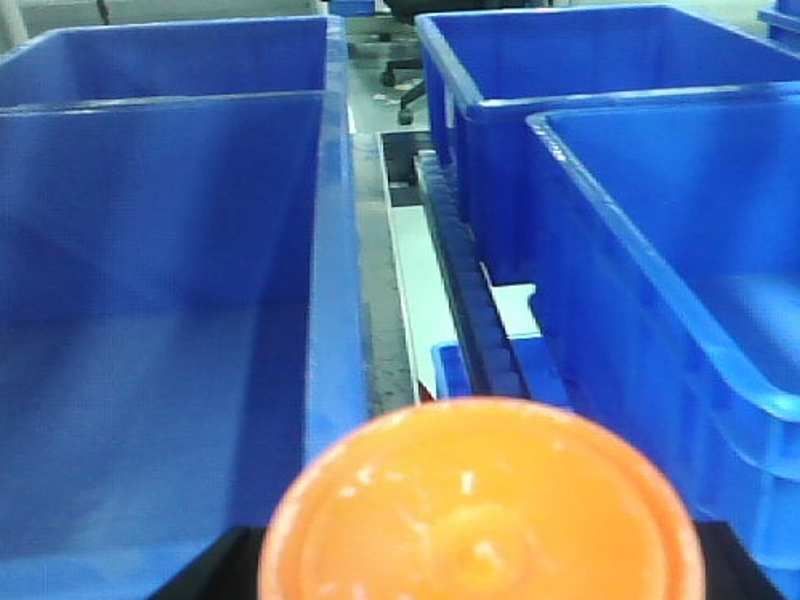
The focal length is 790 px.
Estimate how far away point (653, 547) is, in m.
0.090
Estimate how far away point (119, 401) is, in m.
0.546
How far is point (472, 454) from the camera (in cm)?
10.0
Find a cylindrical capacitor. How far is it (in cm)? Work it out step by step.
Pixel: (480, 578)
Edges: (258, 583), (704, 583)
Size in the image = 704 − 258 = 446 px
Actual size ≈ 4.9 cm
Distance = focal length × actual size ÷ size in the image = 790 × 4.9 ÷ 446 = 8.7 cm
